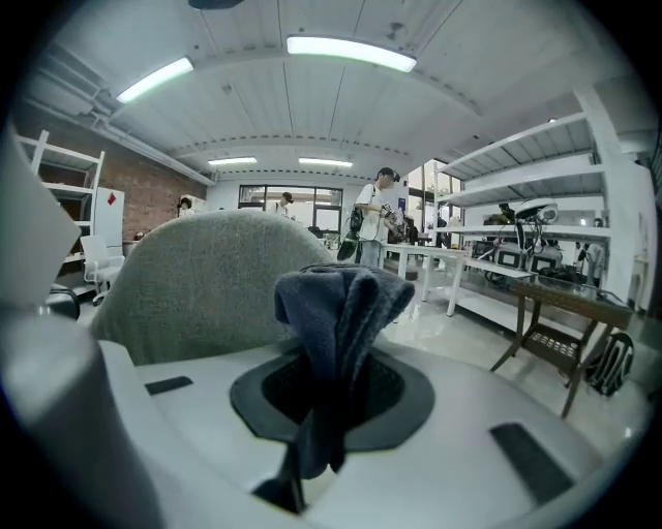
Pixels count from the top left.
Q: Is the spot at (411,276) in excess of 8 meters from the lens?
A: Nope.
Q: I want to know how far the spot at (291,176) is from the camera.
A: Close to 4.49 meters.
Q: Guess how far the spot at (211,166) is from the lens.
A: Its depth is about 3.45 meters.
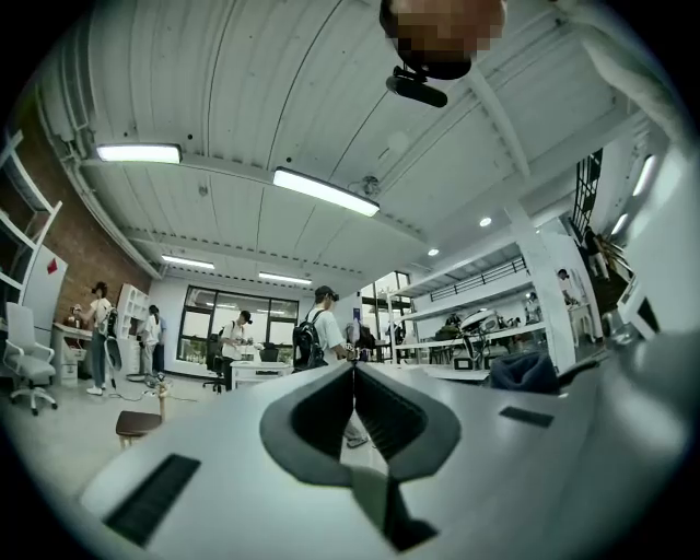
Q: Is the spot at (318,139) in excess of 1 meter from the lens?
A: Yep.
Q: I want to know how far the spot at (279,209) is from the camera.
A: Close to 2.20 meters.
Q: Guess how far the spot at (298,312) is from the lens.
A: Its depth is about 5.30 meters.
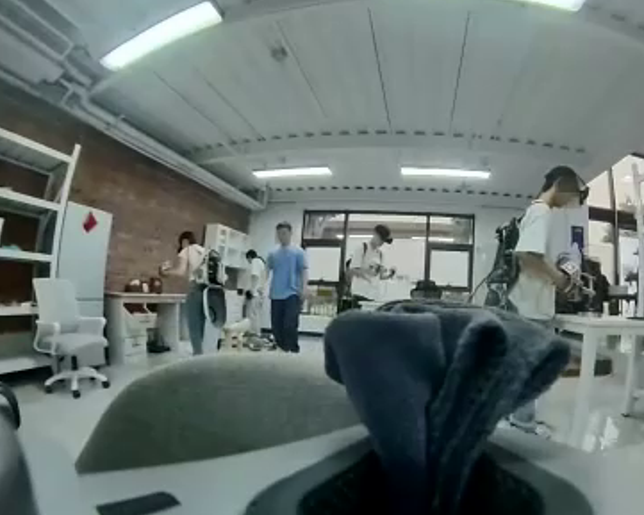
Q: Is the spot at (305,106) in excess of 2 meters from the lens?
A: Yep.
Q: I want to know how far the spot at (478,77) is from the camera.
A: Close to 2.00 meters.
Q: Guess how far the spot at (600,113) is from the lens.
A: Its depth is about 1.64 meters.
